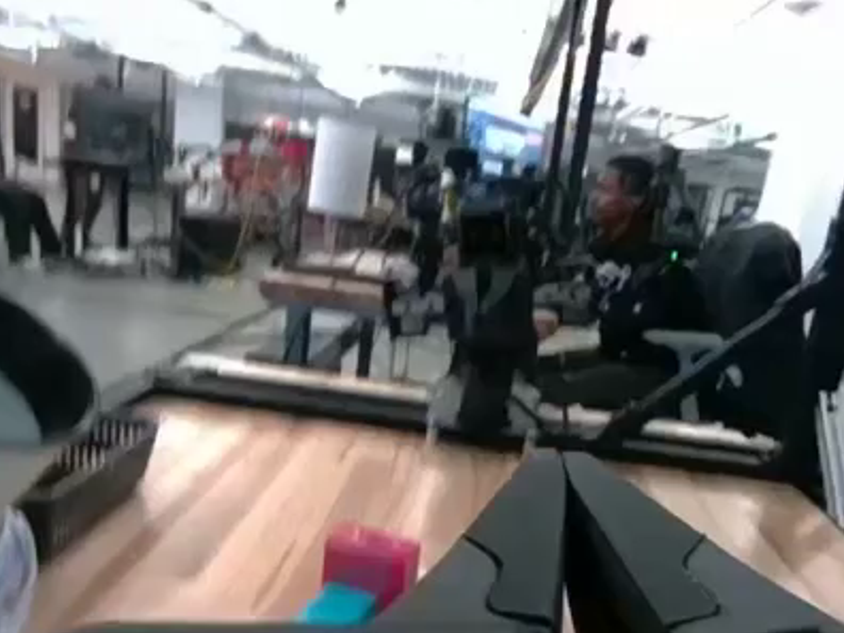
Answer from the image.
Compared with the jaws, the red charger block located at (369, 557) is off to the left.
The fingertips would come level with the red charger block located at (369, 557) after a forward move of 276 mm.
